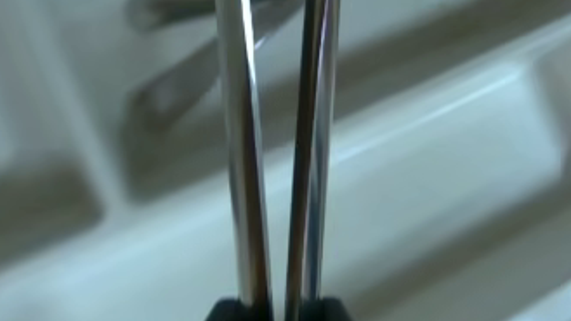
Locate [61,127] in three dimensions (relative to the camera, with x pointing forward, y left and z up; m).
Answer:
(0.194, 0.078, 0.012)

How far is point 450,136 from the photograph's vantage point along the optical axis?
0.276 meters

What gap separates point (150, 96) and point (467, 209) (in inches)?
6.27

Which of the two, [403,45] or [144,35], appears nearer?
[144,35]

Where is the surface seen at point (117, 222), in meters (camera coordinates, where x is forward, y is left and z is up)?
(0.195, 0.058, -0.021)

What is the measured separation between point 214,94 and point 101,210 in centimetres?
7.8

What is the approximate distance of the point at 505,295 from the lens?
9.46 inches

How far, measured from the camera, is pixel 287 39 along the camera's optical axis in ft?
0.847

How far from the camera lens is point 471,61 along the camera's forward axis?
245mm

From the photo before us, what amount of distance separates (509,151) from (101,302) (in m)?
0.204

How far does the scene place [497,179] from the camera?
11.05 inches

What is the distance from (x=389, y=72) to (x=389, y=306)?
10.9cm

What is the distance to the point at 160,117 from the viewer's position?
24.3 centimetres

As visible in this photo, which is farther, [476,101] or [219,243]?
[476,101]

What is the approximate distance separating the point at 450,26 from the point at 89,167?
0.185 metres

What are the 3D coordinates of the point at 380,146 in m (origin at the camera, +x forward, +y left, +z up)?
(0.266, -0.045, 0.007)

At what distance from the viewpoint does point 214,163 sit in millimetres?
245

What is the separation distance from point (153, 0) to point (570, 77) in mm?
209

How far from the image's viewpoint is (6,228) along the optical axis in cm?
22.2

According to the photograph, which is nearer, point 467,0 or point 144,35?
point 144,35

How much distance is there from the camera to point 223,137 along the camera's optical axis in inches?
9.79
